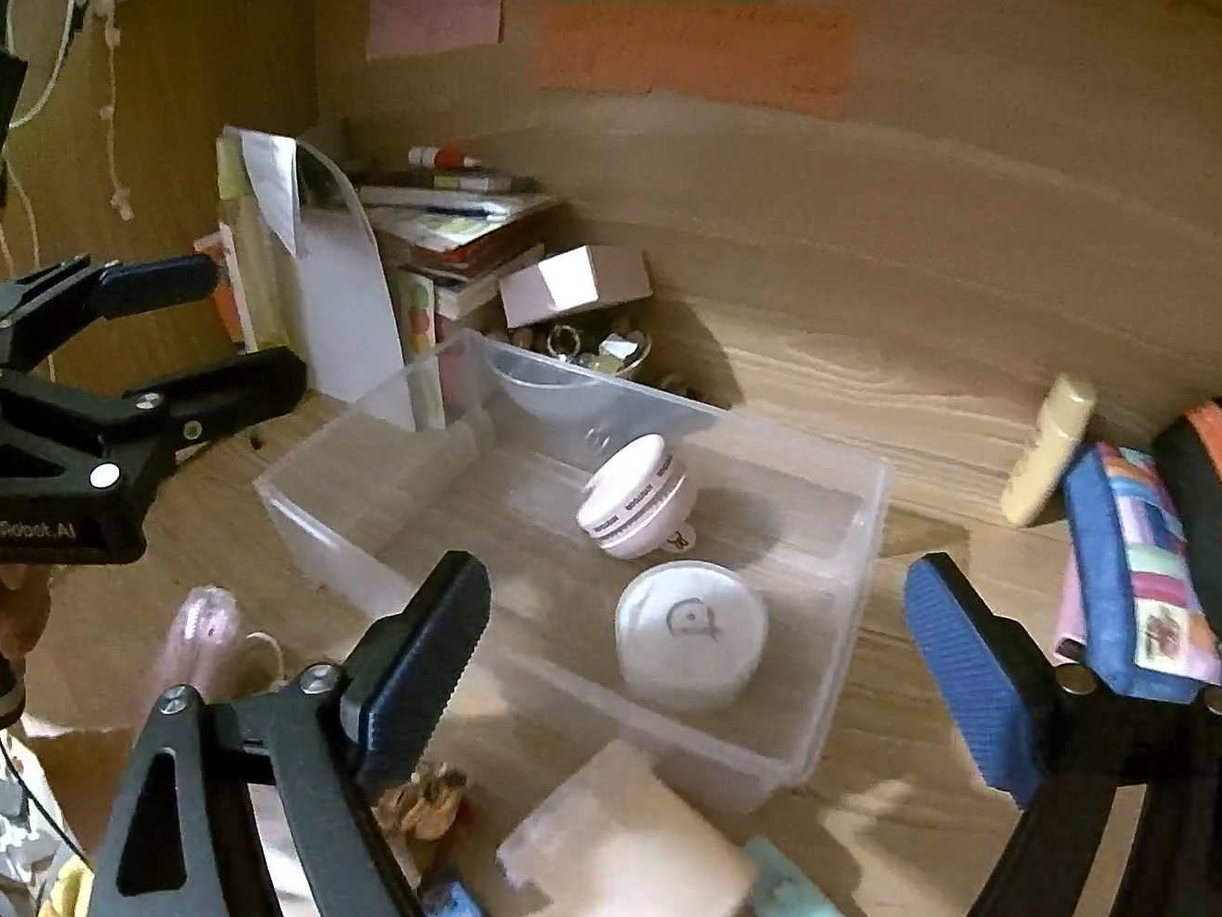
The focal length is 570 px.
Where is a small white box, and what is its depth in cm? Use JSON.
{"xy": [575, 282], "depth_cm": 32.2}
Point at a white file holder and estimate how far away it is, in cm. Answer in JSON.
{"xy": [353, 314], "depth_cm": 32.8}
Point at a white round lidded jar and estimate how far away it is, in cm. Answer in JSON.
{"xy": [690, 637], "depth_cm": 22.2}
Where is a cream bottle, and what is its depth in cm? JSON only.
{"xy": [1050, 448], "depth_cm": 28.9}
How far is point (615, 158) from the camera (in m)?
0.35
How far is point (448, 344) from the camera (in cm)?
30.9
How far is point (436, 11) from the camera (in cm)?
31.9
